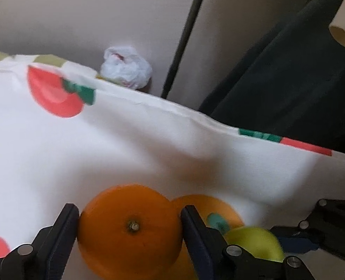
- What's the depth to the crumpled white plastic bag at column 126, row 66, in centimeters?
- about 61.7 cm
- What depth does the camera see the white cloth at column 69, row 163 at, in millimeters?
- about 147 mm
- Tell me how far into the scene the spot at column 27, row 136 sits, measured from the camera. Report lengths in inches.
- about 5.8 in
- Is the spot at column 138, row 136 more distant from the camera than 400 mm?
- no
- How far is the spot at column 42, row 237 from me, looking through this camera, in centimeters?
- about 7.3 cm
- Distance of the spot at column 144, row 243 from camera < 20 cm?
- yes
